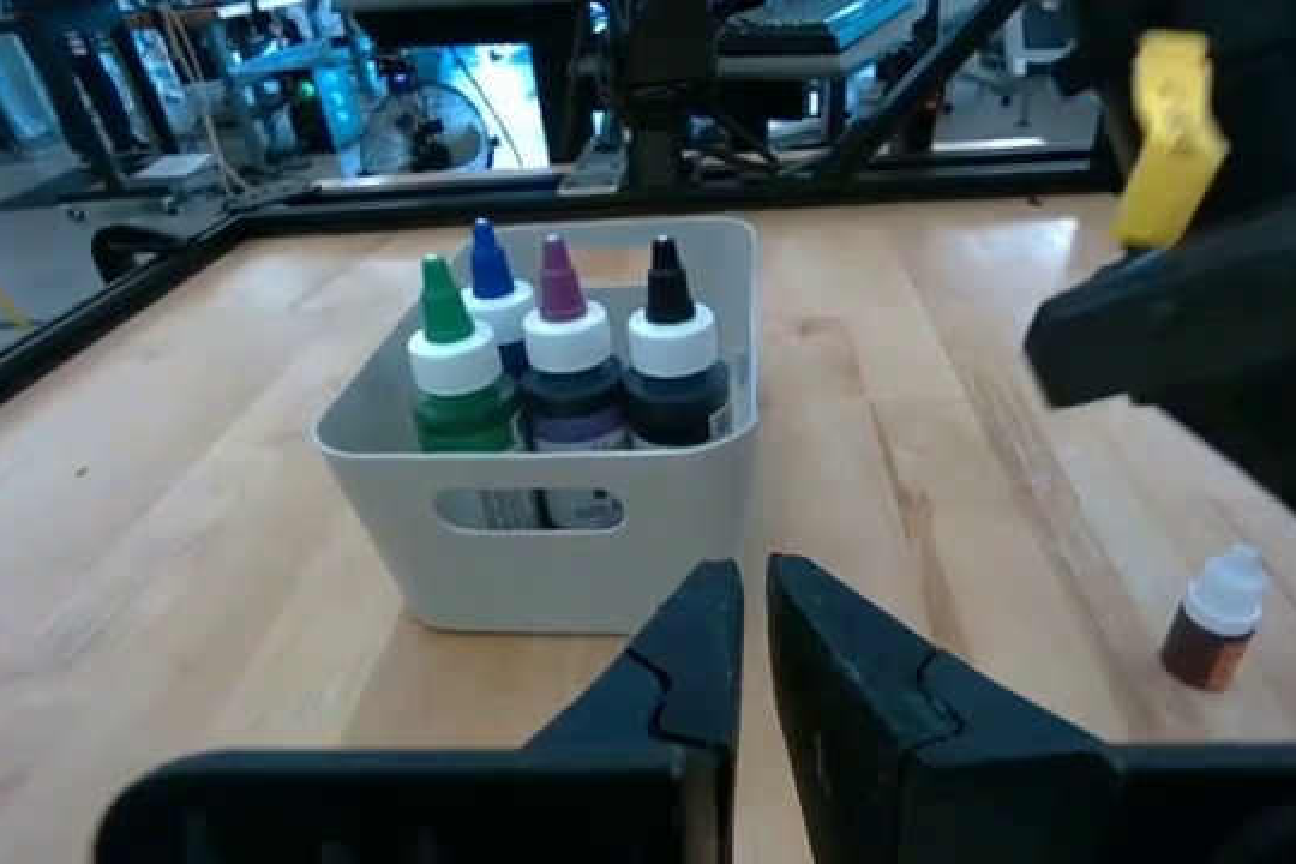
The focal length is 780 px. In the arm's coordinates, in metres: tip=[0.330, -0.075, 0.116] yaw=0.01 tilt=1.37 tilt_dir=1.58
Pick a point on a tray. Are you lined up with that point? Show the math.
Tray: at (536, 514)
Spot straight below the gripper: below the picture
Gap right in the picture ≈ -0.055 m
Gap up in the picture ≈ 0.112 m
Picture right, in the arm's axes = (cos(yaw), sin(yaw)) = (cos(0.01), sin(0.01)) = (1.000, 0.010)
Picture up, in the arm's axes = (-sin(yaw), cos(yaw)) = (-0.010, 1.000)
Move = gap right × picture right + gap up × picture up = -0.055 × (1.000, 0.010) + 0.112 × (-0.010, 1.000) = (-0.056, 0.111) m
New position = tip + move = (0.330, -0.075) + (-0.056, 0.111) = (0.274, 0.036) m
Length of the move = √((-0.056)² + 0.111²) = 0.124 m
Lined up (within 0.02 m)? 0.124 ≥ 0.02, so no
